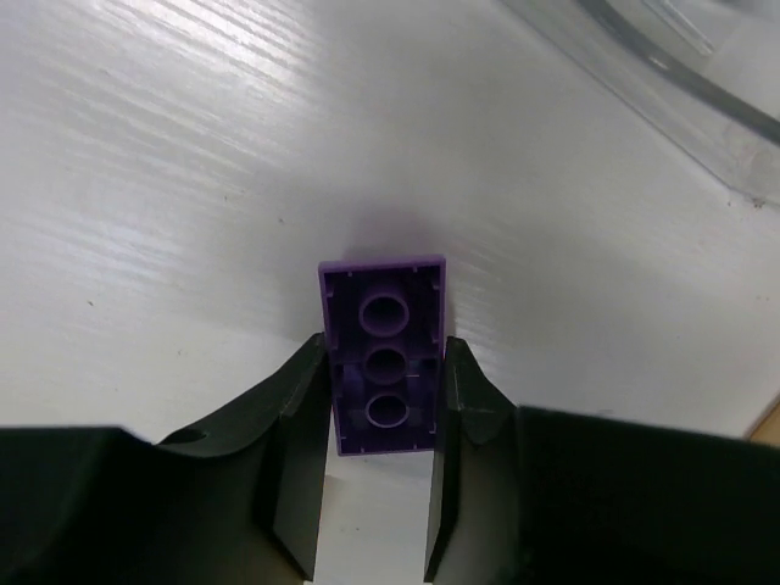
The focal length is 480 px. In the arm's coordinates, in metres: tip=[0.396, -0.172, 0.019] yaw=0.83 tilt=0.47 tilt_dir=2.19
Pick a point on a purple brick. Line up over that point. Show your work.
Purple brick: pixel (382, 352)
Spot straight below the gripper: (370, 350)
Gap right in the image ≈ 0.002 m
Gap up in the image ≈ 0.007 m
Image right, in the arm's axes = (cos(yaw), sin(yaw)) = (cos(0.83), sin(0.83)) = (0.675, 0.738)
Image up, in the arm's axes = (-sin(yaw), cos(yaw)) = (-0.738, 0.675)
Move = gap right · image right + gap up · image up = 0.002 · (0.675, 0.738) + 0.007 · (-0.738, 0.675) = (-0.004, 0.006) m
Goal = tip + move = (0.396, -0.172) + (-0.004, 0.006) = (0.392, -0.166) m
Distance to move = √((-0.004)² + 0.006²) = 0.007 m
Lined up already (within 0.02 m)? 0.007 < 0.02, so yes
